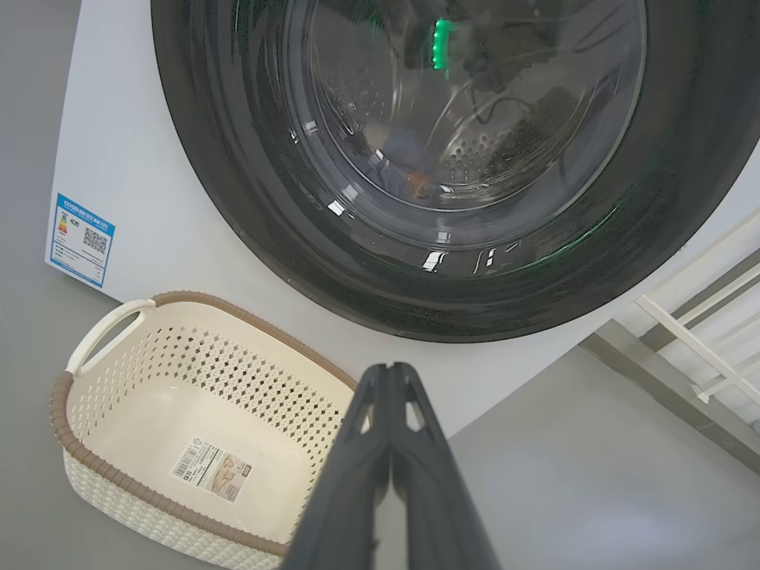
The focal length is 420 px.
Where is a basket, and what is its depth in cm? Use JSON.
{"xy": [197, 412], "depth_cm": 51.0}
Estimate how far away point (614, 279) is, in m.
0.385
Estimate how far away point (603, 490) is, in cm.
87.2
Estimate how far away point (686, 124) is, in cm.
31.2
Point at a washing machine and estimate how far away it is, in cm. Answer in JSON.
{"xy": [420, 171], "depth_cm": 40.4}
